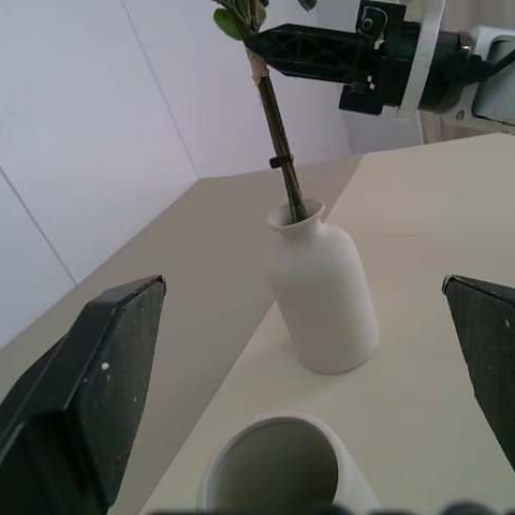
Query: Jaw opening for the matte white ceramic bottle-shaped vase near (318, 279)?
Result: Edge to edge, the matte white ceramic bottle-shaped vase near (318, 279) spans 7.5 centimetres.
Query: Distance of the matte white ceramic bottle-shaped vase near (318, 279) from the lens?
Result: From the viewpoint of this photo, the matte white ceramic bottle-shaped vase near (318, 279) is 32.6 centimetres away.
